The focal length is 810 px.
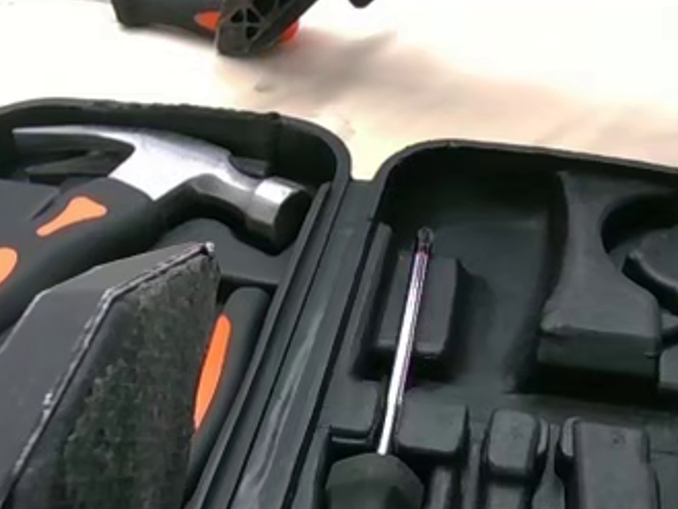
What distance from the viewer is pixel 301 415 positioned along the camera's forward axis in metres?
0.202

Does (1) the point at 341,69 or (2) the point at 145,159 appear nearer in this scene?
(2) the point at 145,159

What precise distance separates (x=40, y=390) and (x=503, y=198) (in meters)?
0.236

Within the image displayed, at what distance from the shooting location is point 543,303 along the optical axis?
0.240 m

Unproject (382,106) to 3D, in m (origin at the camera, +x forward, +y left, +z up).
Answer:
(0.365, -0.020, 0.065)

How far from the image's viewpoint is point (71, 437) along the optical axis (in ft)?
0.209

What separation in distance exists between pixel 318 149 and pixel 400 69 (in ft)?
0.411

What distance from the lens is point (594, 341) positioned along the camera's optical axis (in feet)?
0.719

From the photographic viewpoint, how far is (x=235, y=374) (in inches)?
8.51

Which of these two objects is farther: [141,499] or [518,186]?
[518,186]

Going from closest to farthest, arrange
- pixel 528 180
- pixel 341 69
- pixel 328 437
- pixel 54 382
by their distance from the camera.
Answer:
pixel 54 382
pixel 328 437
pixel 528 180
pixel 341 69

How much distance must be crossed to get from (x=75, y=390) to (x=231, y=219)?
8.13 inches

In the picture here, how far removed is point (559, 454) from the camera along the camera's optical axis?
19.7cm

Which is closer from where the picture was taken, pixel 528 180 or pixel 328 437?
pixel 328 437

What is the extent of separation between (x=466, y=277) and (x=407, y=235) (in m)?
0.027

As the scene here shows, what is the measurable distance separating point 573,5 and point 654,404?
303mm

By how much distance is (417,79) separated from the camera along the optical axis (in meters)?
0.385

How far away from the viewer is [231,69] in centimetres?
38.9

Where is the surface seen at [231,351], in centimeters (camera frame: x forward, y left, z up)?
(22.2, 2.8, -2.6)

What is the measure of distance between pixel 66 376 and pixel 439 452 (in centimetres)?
14.3

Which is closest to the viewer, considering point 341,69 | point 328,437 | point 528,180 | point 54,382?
point 54,382

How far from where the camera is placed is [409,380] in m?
0.229

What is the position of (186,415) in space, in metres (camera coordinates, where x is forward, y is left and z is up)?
(0.090, 0.016, -0.018)
